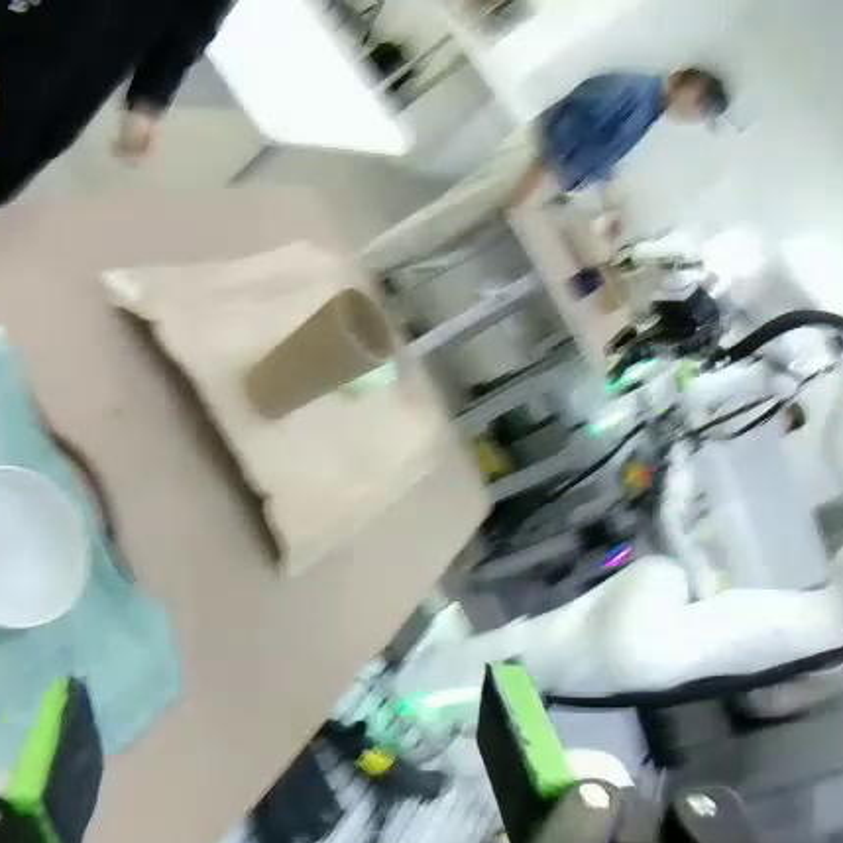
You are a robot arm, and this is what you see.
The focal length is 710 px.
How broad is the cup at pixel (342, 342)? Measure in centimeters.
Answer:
6.9
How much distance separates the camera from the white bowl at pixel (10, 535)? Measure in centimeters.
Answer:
48.9
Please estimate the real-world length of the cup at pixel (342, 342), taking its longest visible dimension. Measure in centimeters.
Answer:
16.5
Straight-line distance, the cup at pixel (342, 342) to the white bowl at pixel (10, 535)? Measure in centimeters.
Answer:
33.9
